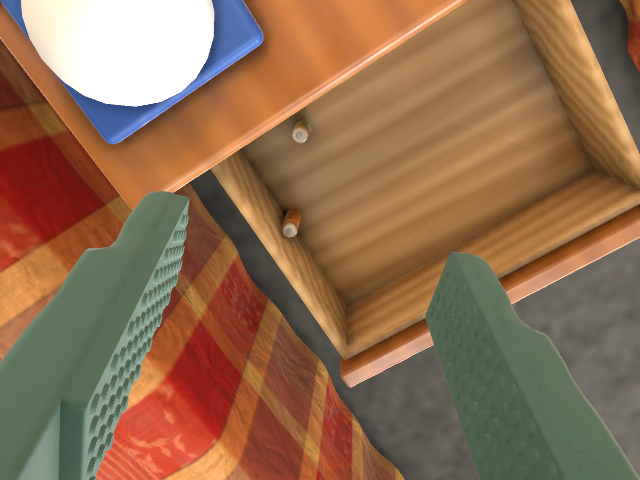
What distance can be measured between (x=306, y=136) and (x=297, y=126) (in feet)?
0.037

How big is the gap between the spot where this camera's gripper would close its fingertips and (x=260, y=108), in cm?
22.8

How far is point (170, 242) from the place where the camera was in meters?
0.114

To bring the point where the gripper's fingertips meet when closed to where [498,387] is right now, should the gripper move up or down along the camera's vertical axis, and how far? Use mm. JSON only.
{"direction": "down", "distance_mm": 25}

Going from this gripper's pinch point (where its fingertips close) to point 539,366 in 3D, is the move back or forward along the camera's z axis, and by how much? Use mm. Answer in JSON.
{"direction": "back", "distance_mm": 46}

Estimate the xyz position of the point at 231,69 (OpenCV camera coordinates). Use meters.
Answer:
(-0.057, -0.110, 0.345)

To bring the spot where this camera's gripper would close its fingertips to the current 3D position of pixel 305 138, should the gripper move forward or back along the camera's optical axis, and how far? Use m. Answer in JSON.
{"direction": "forward", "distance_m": 0.296}

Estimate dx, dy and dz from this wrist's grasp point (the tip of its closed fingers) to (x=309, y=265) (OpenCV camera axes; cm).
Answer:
(-0.8, 2.1, 35.3)

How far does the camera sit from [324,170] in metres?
0.500

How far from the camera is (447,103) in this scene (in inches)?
18.79

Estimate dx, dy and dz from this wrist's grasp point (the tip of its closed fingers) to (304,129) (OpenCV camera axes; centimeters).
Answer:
(-1.1, -9.3, 29.4)

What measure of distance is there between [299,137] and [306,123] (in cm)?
3.7

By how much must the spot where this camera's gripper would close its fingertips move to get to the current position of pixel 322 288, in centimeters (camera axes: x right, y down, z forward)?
(0.4, 4.3, 35.1)

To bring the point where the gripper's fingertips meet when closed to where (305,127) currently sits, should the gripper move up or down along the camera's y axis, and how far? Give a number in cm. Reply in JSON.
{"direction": "up", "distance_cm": 9.7}

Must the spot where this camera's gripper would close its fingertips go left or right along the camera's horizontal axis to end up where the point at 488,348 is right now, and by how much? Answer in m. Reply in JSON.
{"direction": "right", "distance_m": 0.036}

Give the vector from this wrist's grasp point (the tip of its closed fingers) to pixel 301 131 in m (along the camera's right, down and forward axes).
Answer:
(-0.014, -0.092, 0.295)

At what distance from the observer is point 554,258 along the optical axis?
418 mm

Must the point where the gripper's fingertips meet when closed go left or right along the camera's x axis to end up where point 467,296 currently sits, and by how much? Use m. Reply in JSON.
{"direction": "right", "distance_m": 0.036}

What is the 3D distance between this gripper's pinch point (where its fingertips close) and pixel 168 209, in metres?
0.042
